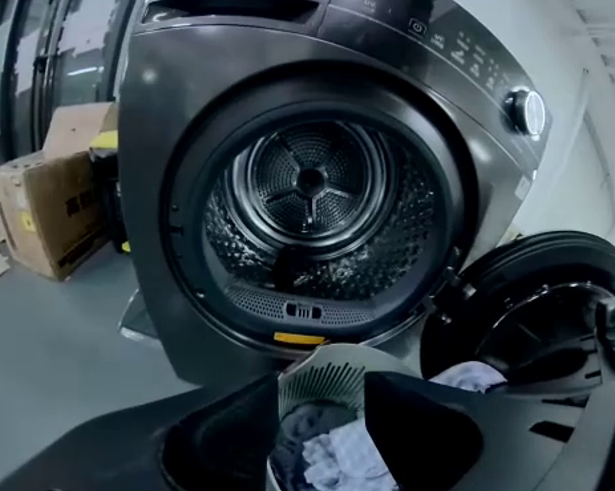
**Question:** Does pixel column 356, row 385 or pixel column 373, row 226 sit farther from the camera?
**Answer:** pixel column 373, row 226

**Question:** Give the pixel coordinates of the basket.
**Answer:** column 324, row 366

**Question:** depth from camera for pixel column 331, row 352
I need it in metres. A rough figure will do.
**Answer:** 0.36 meters

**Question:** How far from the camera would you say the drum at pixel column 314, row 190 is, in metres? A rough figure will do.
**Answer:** 0.70 meters

